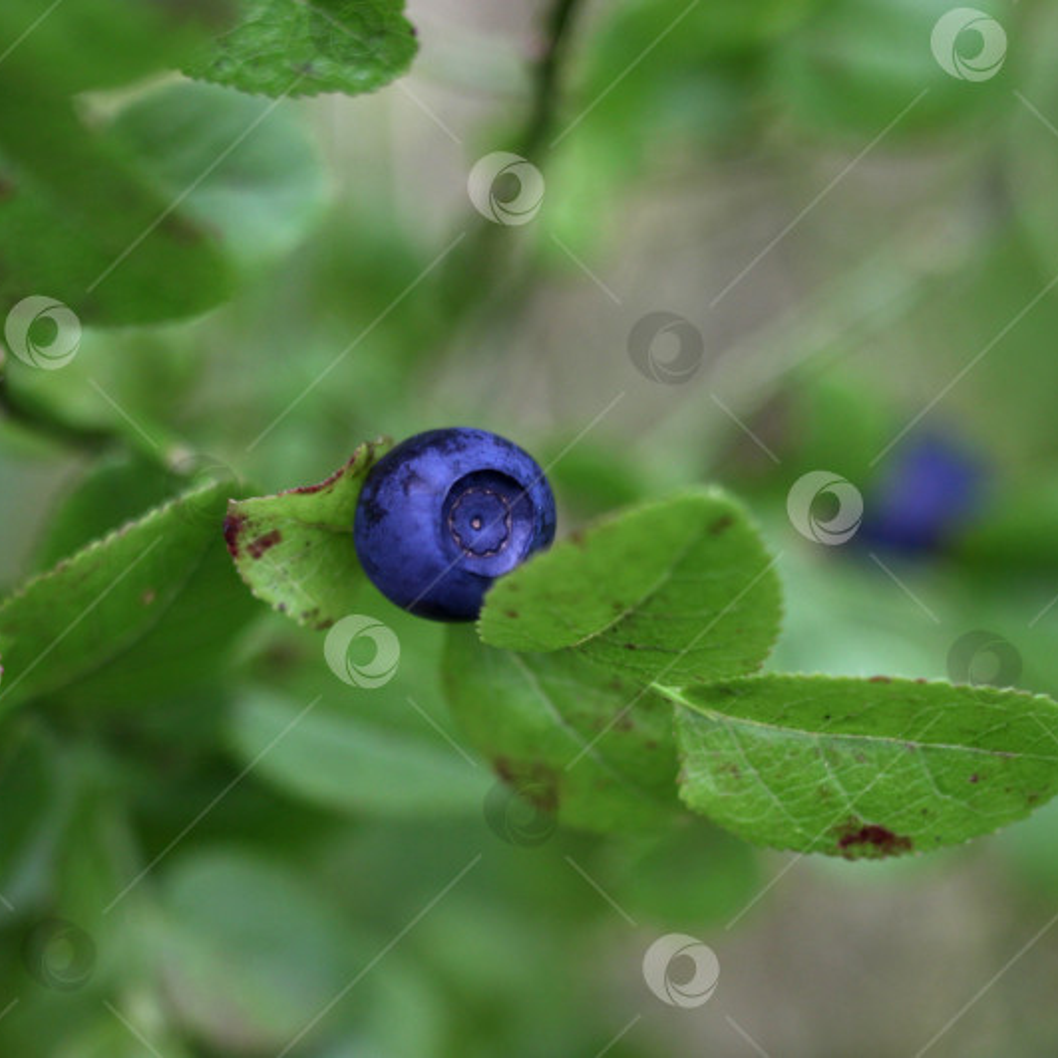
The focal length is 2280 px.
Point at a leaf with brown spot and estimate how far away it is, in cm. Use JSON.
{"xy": [649, 593], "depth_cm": 8.3}
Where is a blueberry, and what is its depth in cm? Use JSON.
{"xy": [450, 520], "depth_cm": 8.7}
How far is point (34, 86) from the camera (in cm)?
9.7
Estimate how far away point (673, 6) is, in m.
0.147
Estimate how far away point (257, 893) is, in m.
0.129
